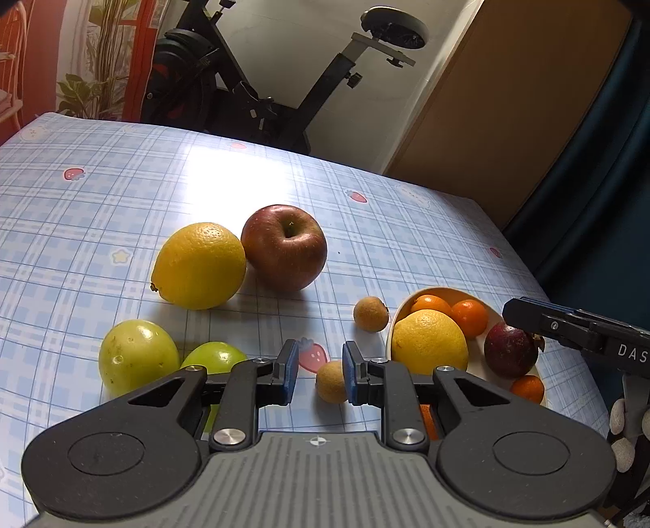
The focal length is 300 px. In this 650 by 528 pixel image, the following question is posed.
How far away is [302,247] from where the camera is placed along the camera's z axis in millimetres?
198

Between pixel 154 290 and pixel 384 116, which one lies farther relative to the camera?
pixel 384 116

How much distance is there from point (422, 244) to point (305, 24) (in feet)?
3.517

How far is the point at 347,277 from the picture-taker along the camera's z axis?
0.897ft

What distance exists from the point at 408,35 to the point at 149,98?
92.1 centimetres

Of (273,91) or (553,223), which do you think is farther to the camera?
(273,91)

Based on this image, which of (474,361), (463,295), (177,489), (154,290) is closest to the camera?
(177,489)

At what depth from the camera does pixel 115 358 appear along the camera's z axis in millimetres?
112

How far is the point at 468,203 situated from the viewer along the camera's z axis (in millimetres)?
575

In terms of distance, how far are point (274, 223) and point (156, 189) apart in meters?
0.152

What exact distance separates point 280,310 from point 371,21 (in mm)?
777

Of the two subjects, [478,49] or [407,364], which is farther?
[478,49]

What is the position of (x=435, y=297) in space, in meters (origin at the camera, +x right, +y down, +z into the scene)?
(0.099, 0.022, 0.246)

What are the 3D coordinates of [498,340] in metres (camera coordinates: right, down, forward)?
(0.162, 0.062, 0.236)

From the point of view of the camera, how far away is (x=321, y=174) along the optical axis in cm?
39.8

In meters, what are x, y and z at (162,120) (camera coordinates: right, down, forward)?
(-0.605, -0.577, 0.931)

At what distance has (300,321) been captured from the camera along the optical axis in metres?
0.221

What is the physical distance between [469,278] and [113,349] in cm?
38.1

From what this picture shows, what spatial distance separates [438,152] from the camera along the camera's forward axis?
1.841 feet

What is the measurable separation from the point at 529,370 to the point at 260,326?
0.807ft

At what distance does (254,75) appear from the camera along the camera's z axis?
1040mm

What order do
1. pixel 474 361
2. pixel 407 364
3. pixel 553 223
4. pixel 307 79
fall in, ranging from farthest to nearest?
pixel 307 79, pixel 553 223, pixel 474 361, pixel 407 364

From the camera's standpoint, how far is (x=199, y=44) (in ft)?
2.411
